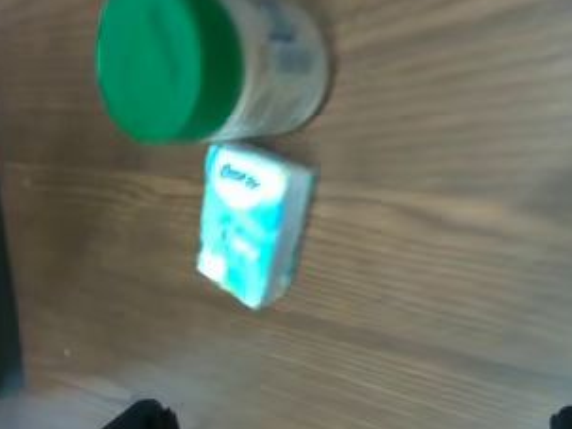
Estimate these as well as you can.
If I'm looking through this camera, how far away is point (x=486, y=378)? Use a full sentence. The depth at point (x=486, y=378) is 27.0 cm.
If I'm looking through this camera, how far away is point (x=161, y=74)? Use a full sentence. The depth at point (x=161, y=74) is 24.8 cm.
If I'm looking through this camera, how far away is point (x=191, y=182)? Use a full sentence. The depth at point (x=191, y=182) is 37.7 cm.
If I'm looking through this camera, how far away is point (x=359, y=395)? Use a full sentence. The depth at point (x=359, y=395) is 32.1 cm.
